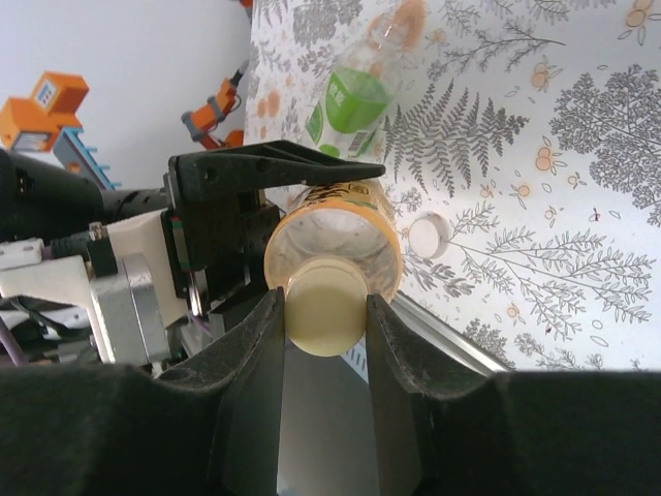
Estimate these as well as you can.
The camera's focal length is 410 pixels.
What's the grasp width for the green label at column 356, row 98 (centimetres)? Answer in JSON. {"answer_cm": 5.8}
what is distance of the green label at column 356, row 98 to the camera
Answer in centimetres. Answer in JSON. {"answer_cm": 38.3}
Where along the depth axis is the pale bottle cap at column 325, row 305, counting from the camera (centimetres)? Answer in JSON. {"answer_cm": 13.8}
